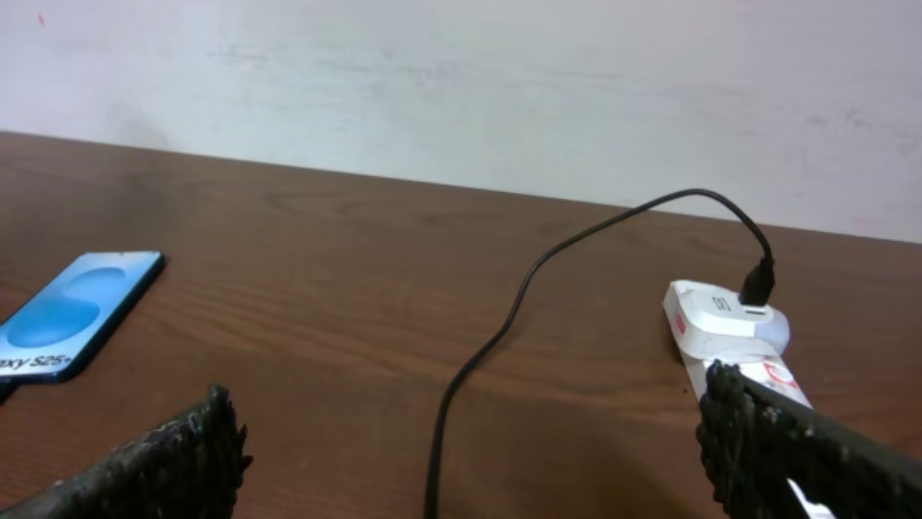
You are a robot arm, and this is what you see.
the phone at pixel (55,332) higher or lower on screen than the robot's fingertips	higher
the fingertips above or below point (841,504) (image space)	above
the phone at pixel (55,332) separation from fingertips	37.5 cm
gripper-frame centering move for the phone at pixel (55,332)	left by 29.1 cm, down by 11.6 cm
